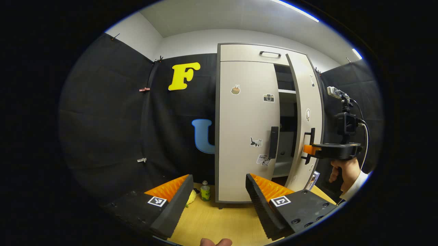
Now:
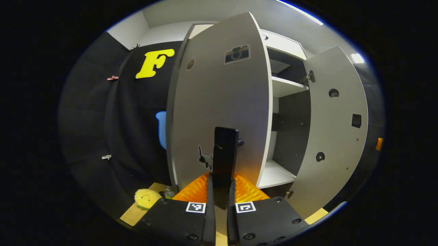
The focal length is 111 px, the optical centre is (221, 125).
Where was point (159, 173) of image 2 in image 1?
[192, 173]
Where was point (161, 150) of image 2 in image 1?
[197, 153]
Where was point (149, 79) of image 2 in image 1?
[182, 91]
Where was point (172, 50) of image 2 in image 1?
[198, 64]
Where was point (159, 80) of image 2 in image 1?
[191, 91]
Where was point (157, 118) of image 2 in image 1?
[193, 125]
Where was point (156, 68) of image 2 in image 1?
[187, 81]
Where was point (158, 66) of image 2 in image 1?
[188, 79]
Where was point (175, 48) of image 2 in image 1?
[199, 61]
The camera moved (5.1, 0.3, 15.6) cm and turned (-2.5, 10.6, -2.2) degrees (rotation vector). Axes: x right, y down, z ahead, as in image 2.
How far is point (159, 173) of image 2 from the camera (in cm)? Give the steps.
Match in image 1: (192, 173)
Lens distortion: too large to triangulate
Depth by eye ≈ 70.8 cm
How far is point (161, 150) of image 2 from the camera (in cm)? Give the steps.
Match in image 1: (197, 153)
Lens distortion: too large to triangulate
Depth by eye ≈ 68.9 cm
